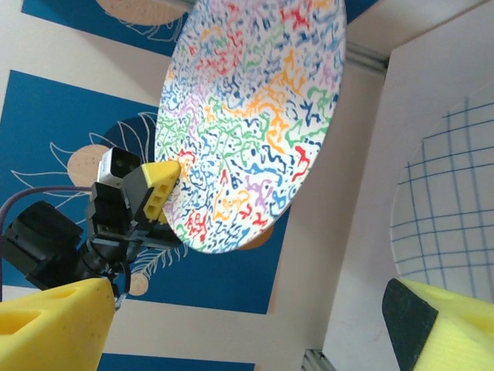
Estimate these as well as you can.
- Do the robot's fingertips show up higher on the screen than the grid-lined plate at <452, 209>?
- no
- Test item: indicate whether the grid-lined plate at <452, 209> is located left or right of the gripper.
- right
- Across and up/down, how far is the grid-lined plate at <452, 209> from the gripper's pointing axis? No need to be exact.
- right 0.16 metres, then down 0.05 metres
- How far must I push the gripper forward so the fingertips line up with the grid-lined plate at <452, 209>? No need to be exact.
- 0.14 metres
